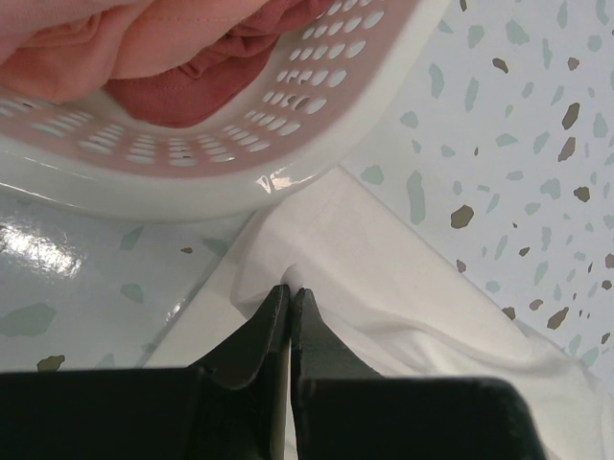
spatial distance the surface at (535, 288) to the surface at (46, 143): 30.6 cm
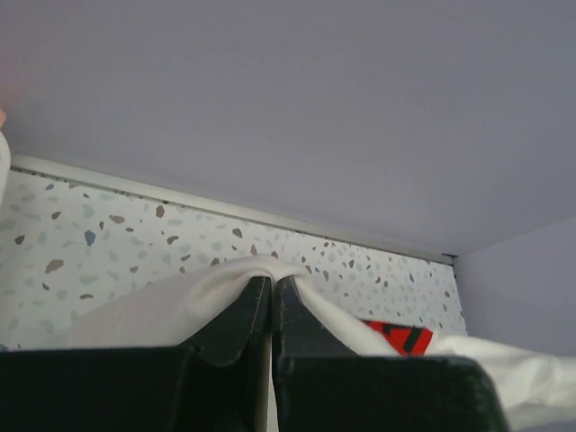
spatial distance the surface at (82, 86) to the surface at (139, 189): 18.0 cm
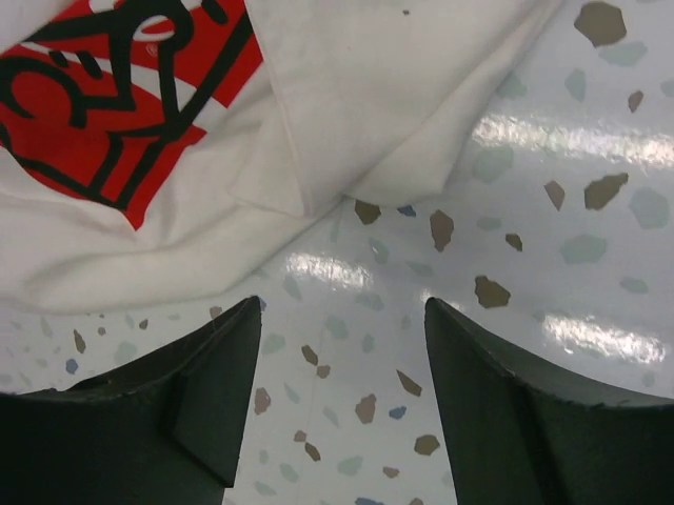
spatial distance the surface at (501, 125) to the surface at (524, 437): 16.2 cm
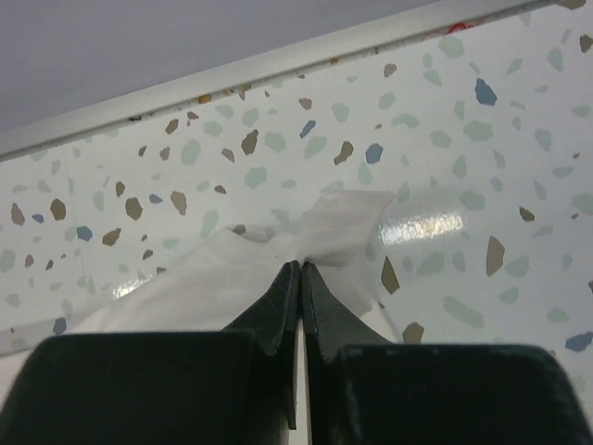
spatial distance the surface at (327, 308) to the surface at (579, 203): 24.6 cm
